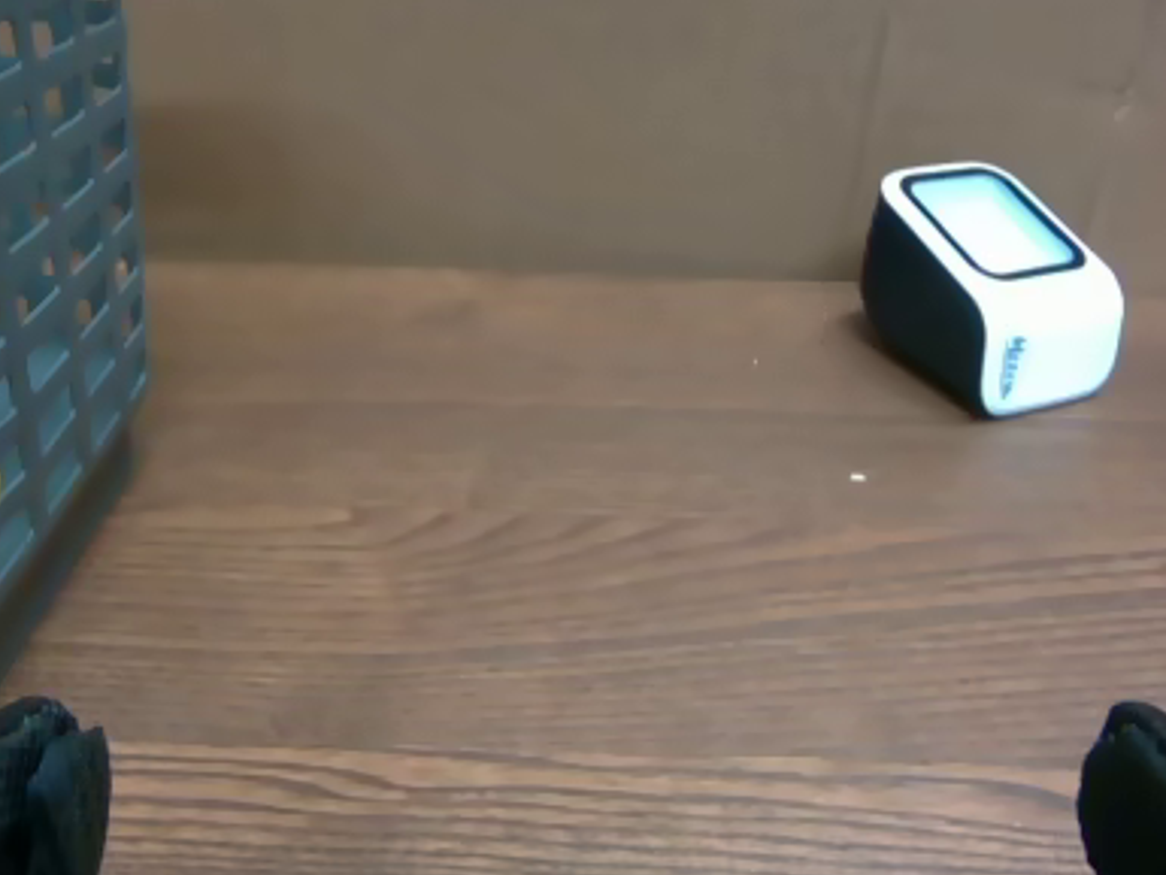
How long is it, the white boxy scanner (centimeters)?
Approximately 14.5 centimetres.
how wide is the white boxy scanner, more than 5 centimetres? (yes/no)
Yes.
